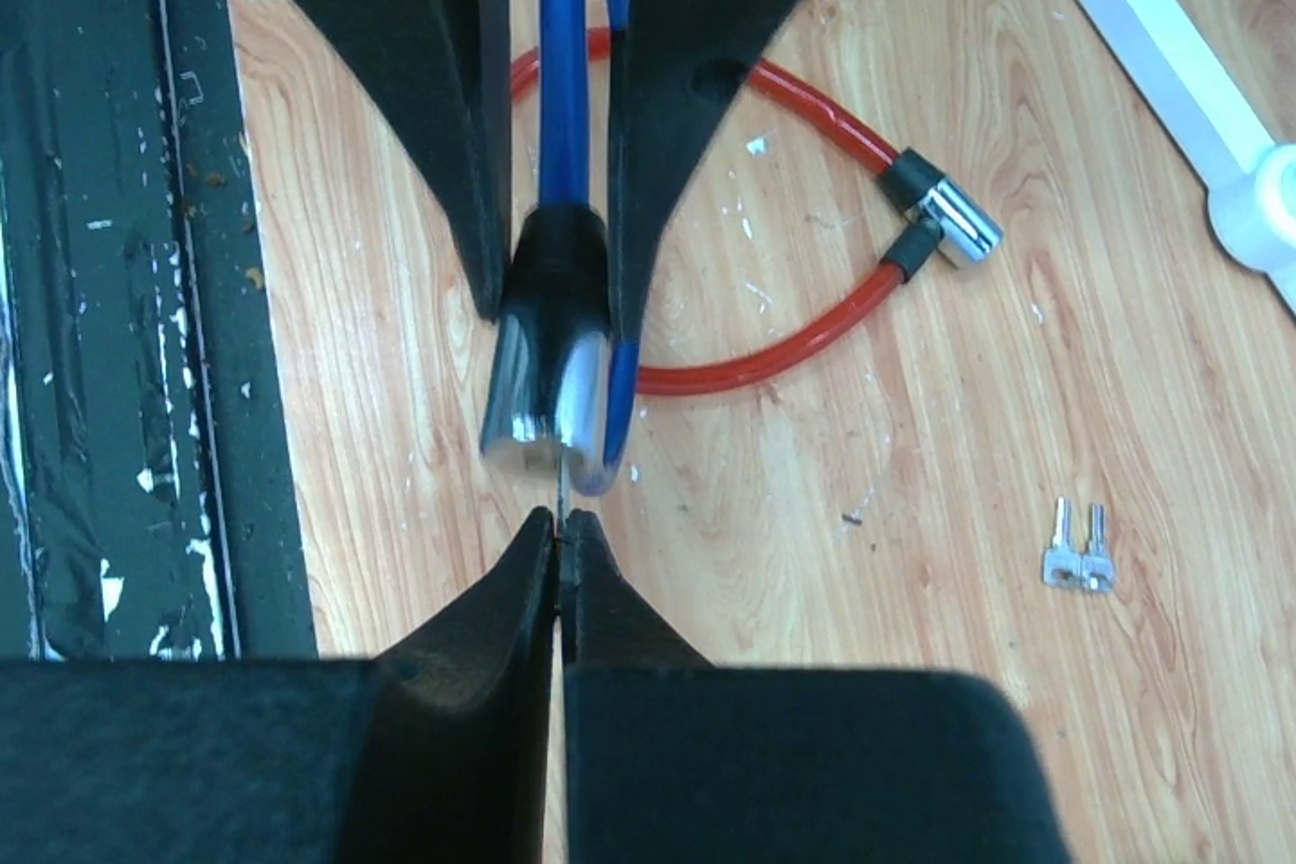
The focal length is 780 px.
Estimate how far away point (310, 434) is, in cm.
30.9
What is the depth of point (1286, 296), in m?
0.396
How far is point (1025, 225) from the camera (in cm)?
38.2
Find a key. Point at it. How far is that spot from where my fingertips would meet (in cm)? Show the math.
Where the fingertips would meet: pixel (567, 529), depth ≈ 14.9 cm
Key: pixel (1062, 562), depth ≈ 35.6 cm
Forward = object depth - fingertip depth = 35.6 - 14.9 = 20.7 cm
Right of the fingertips ≈ 22.1 cm
Down from the fingertips ≈ 4.3 cm
Distance = √(forward² + right² + down²) = √(20.7² + 22.1² + 4.3²) = 30.6 cm
